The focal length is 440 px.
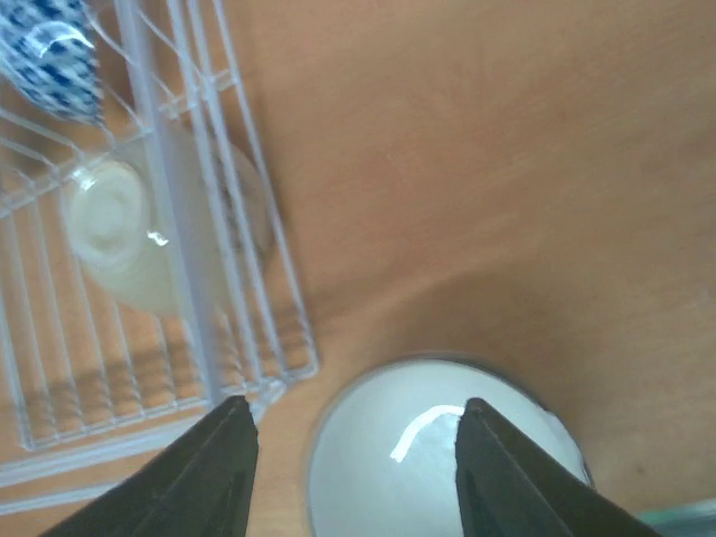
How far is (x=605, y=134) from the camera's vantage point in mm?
217

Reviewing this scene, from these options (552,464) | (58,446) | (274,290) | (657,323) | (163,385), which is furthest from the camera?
(58,446)

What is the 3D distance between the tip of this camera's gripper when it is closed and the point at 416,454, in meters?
0.148

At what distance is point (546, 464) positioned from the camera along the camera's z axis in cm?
6.3

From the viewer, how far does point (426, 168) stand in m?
0.247

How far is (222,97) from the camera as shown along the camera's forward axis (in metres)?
0.304

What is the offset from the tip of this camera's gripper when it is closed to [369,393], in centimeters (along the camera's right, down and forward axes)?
(0.7, 2.8, 11.8)

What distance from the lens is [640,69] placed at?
21.4 centimetres

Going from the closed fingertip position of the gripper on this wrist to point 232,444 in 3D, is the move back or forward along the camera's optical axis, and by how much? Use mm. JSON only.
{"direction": "back", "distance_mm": 18}

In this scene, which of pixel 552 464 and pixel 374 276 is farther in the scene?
pixel 374 276

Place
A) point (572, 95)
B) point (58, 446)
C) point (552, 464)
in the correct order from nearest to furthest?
point (552, 464)
point (572, 95)
point (58, 446)

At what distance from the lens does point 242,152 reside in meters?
0.292

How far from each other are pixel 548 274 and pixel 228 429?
18.9 cm

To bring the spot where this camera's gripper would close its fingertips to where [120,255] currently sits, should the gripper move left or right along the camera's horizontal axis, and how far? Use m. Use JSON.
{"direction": "left", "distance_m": 0.119}

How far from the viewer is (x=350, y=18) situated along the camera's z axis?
10.80 inches

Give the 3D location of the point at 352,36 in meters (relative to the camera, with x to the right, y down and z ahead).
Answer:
(-0.001, -0.143, 0.272)

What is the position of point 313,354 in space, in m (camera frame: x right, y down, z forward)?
(-0.024, 0.052, 0.258)

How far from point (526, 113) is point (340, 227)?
4.68 inches

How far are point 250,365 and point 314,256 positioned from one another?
0.079 m

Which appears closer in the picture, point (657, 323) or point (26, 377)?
point (657, 323)

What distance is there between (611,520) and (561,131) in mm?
214

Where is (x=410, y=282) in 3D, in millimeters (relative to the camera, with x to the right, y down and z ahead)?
(31, 9, 244)

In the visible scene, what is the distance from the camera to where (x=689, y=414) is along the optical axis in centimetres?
19.4

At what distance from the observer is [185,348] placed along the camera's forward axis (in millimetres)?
294

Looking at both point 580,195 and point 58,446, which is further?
point 58,446

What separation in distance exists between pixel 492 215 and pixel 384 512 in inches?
6.34

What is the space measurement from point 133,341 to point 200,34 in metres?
0.225
